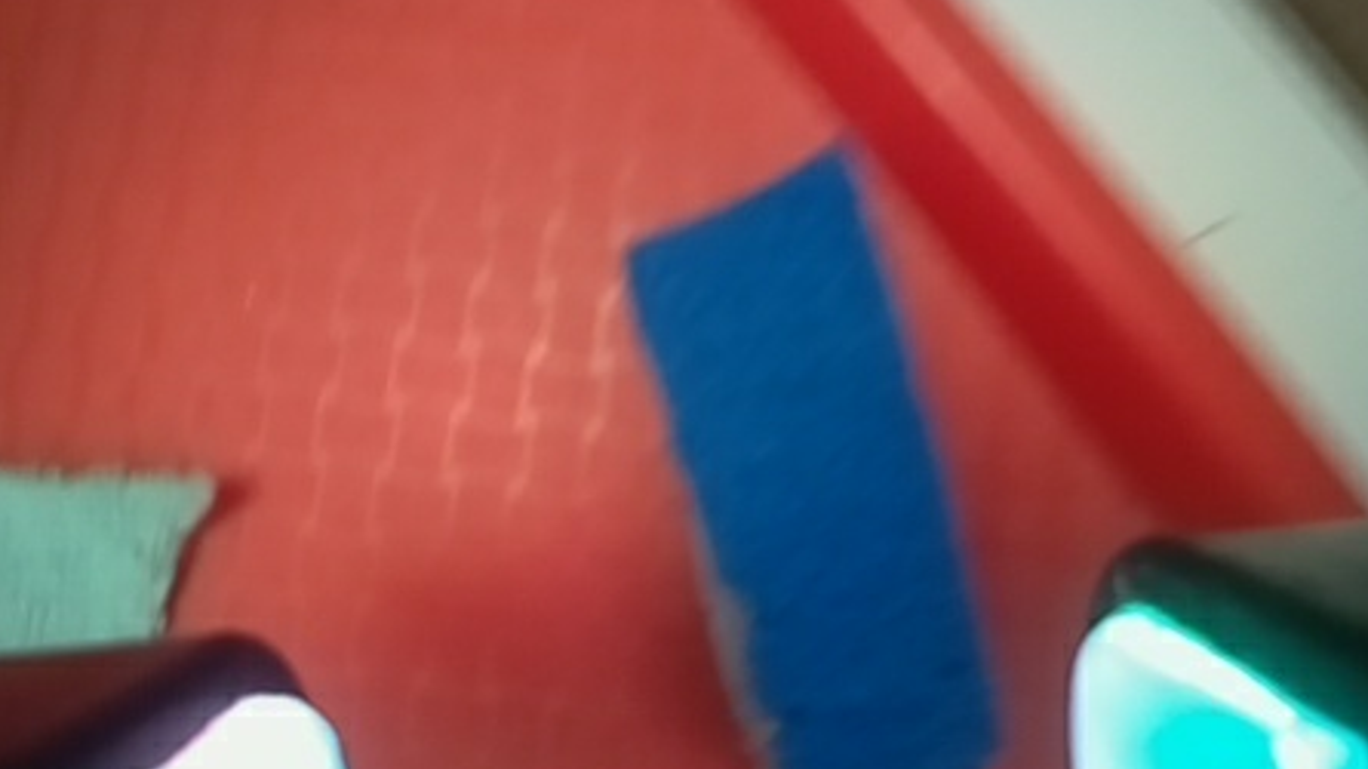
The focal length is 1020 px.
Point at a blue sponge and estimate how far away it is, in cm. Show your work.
Pixel: (763, 306)
Opposite edges: (704, 537), (939, 478)
Apparent size = sqrt((939 - 704)^2 + (537 - 478)^2) = 242 px
Real size: about 3.0 cm
Distance from the camera = focal length * real size / apparent size = 1020 * 3.0 / 242 = 12.6 cm
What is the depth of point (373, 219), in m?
0.128
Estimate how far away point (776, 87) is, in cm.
13.1
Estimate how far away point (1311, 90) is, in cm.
13.7
